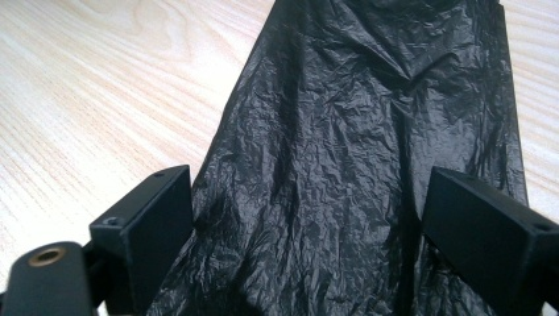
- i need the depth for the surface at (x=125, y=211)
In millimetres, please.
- about 62 millimetres
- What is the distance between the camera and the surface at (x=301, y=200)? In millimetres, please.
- about 94 millimetres
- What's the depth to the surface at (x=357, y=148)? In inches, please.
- about 4.0 inches
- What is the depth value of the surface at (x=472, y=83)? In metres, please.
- about 0.117 metres
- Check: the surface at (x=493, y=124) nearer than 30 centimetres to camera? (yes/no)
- yes
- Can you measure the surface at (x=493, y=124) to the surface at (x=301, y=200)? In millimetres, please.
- about 76 millimetres
